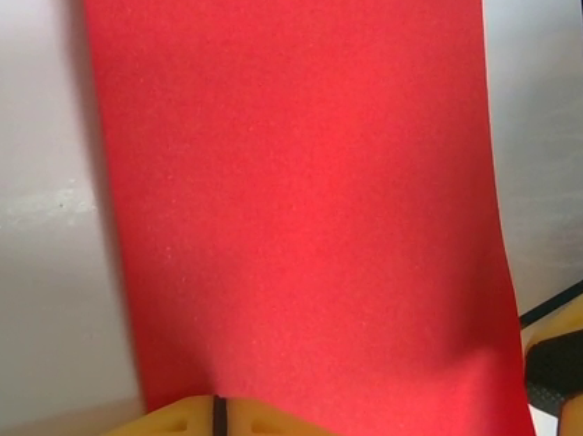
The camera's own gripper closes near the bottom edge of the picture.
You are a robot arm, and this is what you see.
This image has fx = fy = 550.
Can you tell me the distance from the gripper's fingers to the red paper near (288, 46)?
Around 6.8 cm.
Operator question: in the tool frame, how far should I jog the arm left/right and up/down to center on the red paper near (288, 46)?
1.2 cm right / 5.7 cm up.
